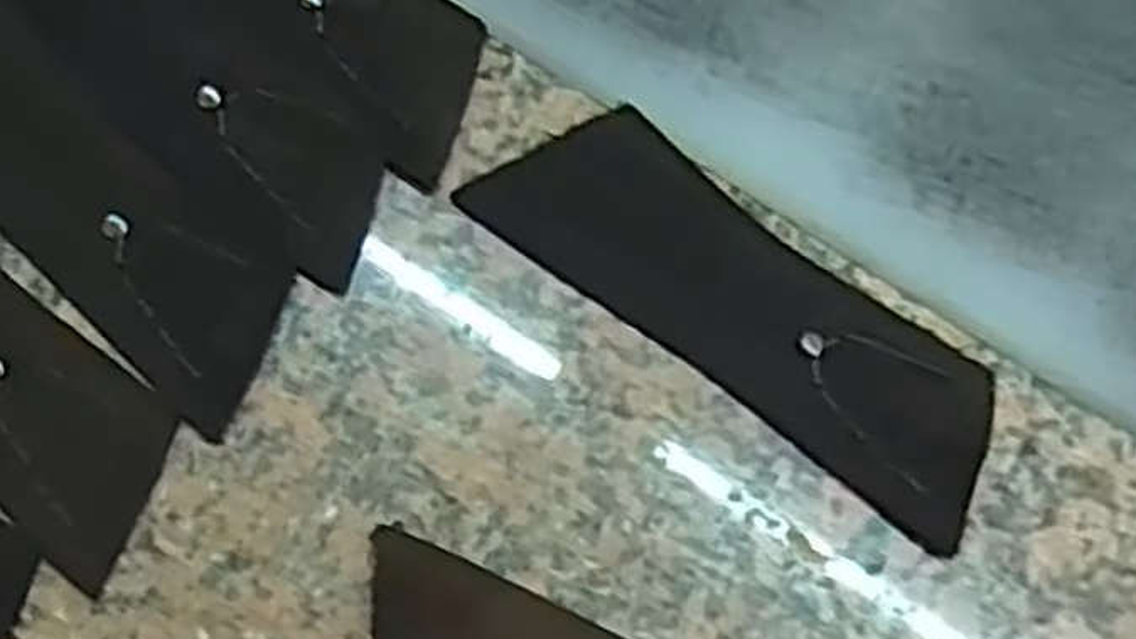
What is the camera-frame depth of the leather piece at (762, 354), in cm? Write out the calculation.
Edges: (491, 168), (968, 516)
Real size parallel to the image plane: about 17.5 cm
Apparent size = sqrt((968 - 491)^2 + (516 - 168)^2) = 590 px
Focal length: about 1200 px
Depth = focal length * real size / apparent size = 1200 * 17.5 / 590 = 35.6 cm
